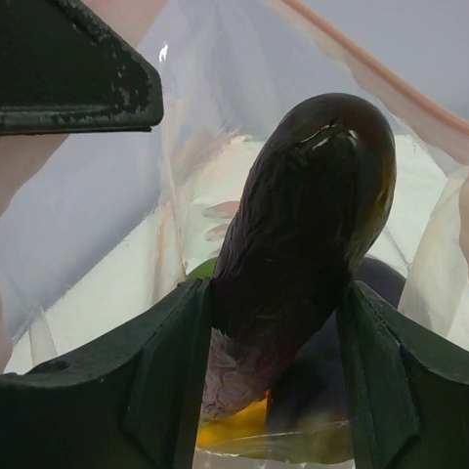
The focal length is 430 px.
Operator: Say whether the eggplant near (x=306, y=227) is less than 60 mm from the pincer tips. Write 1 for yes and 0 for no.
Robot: 1
